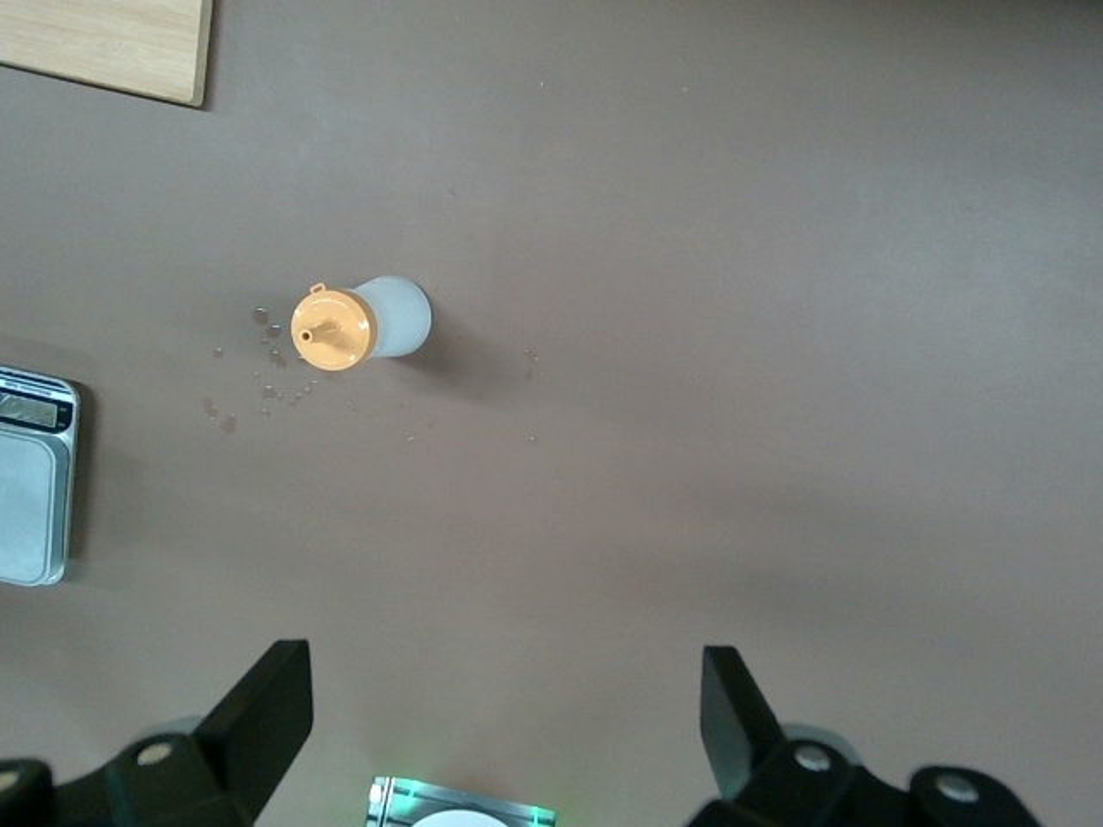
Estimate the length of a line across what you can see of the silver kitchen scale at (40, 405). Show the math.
Actual size ≈ 19.7 cm
Opposite edges: (39, 374), (39, 584)
Apparent size = 584 − 374 = 210 px
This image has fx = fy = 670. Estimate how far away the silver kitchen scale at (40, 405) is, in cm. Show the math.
Depth = focal length × actual size / apparent size = 670 × 19.7 / 210 = 62.9 cm
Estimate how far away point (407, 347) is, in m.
0.554
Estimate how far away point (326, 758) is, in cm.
69.3
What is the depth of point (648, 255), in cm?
57.9
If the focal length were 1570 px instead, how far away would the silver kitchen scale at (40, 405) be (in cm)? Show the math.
Depth = focal length × actual size / apparent size = 1570 × 19.7 / 210 = 147.3 cm
